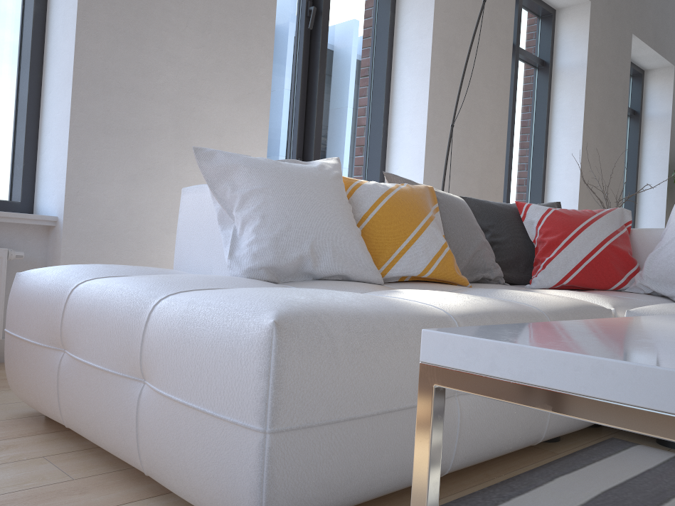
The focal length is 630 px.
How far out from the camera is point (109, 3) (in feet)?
8.68

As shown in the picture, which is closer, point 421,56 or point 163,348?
point 163,348

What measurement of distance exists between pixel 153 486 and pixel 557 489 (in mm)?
898

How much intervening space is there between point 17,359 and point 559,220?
2.12m

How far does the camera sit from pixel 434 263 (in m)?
2.15

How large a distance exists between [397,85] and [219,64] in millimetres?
1675

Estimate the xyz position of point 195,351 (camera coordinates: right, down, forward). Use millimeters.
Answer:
(-251, 174, 1116)

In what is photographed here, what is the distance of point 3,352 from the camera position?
8.33 ft

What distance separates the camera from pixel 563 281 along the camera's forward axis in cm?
258

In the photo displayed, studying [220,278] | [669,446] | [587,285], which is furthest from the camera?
[587,285]

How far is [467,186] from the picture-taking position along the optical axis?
452cm

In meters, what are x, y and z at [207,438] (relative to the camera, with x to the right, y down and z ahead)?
(-0.22, 0.31, 1.07)

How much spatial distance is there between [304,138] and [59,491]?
299 cm

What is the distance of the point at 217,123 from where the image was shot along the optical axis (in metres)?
3.04

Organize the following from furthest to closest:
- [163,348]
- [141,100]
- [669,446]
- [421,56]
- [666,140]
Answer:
[666,140] > [421,56] > [141,100] > [669,446] > [163,348]

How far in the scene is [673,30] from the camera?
732 centimetres

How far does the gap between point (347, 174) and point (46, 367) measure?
2.95m

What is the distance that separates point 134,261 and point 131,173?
380mm

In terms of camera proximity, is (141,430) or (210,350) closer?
(210,350)

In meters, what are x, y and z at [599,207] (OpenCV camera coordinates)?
(2.54, -0.45, 6.09)

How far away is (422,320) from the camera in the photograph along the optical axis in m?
1.27

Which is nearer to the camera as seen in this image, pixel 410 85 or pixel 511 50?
pixel 410 85

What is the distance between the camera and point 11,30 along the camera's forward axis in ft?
9.23
